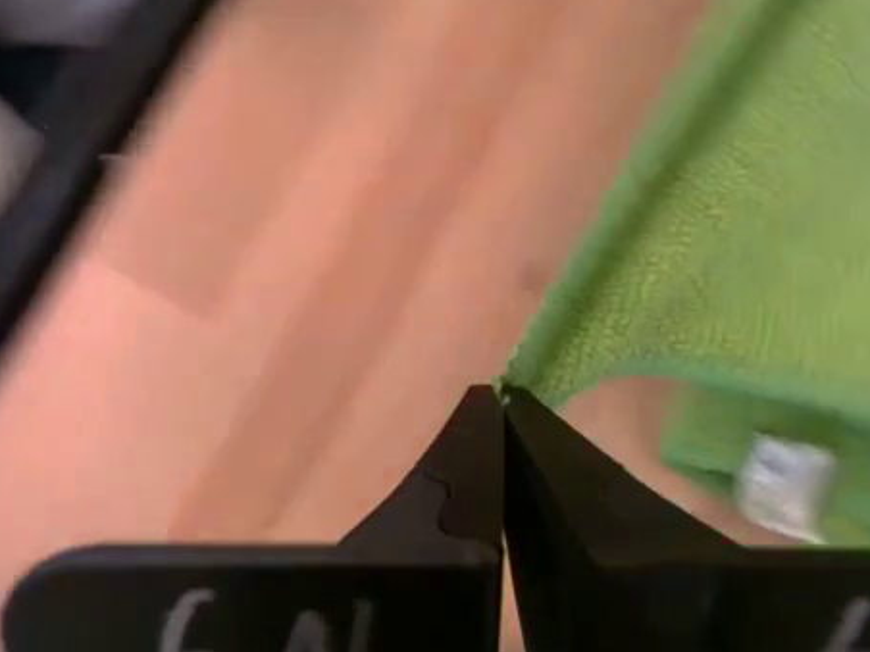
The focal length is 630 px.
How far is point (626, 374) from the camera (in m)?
0.159
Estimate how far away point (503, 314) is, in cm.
16.8
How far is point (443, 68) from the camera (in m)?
0.178
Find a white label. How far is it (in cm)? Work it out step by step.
Position in the image: (776, 483)
Opposite edges: (775, 530), (793, 441)
Size in the image = √((793 − 775)² + (530 − 441)²) = 91 px
Physical size ≈ 2.2 cm
Depth = focal length × physical size / size in the image = 630 × 2.2 / 91 = 15.2 cm
